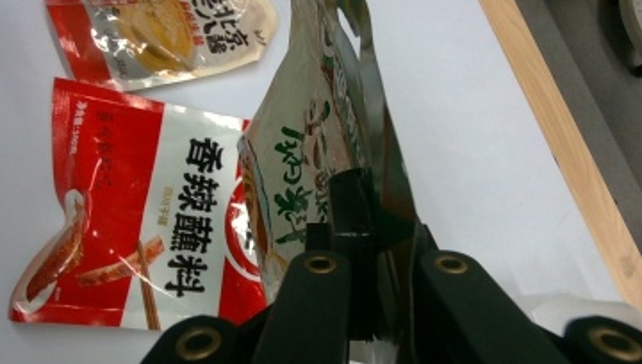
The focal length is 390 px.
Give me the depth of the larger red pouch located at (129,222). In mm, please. about 244 mm
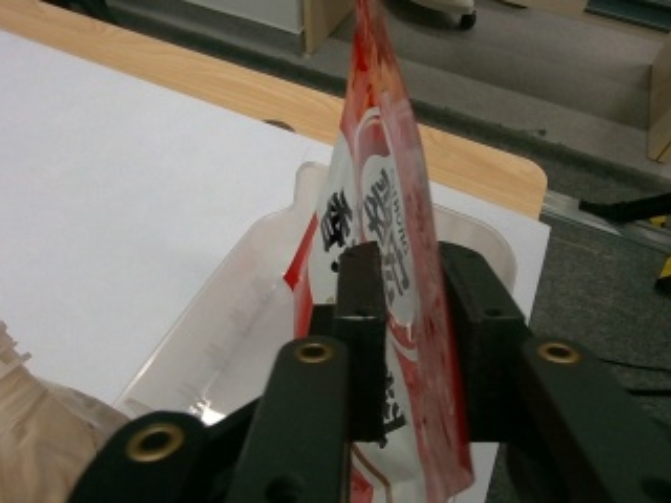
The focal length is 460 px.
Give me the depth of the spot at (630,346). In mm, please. about 936 mm
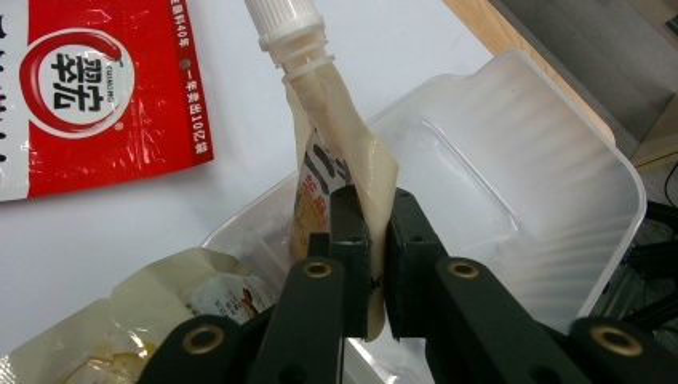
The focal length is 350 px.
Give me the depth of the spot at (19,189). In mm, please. about 189 mm
